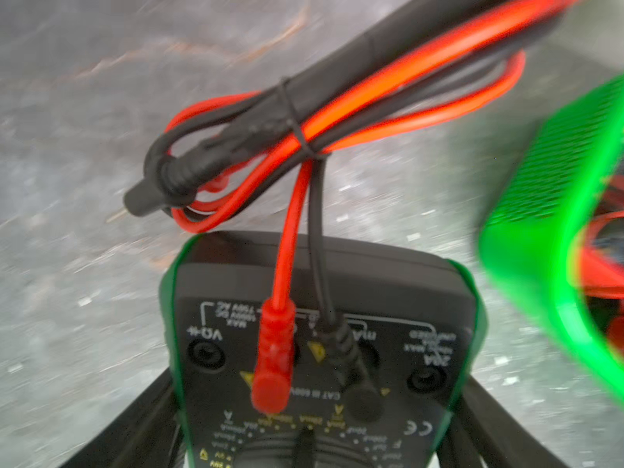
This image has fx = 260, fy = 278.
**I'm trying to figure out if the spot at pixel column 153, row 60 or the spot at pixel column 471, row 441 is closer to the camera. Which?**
The spot at pixel column 471, row 441.

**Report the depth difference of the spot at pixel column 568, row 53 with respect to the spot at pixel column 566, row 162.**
8.9cm.

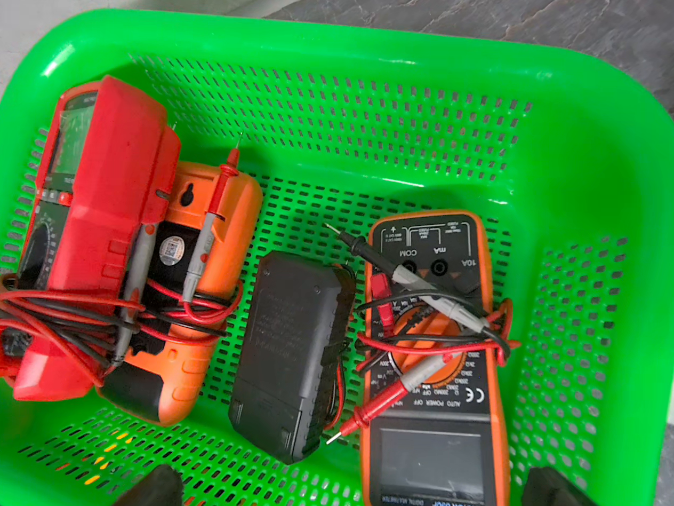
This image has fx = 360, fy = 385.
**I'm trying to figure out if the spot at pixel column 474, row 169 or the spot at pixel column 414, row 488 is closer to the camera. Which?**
The spot at pixel column 414, row 488.

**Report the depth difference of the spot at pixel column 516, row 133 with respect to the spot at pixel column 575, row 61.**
3.5cm.

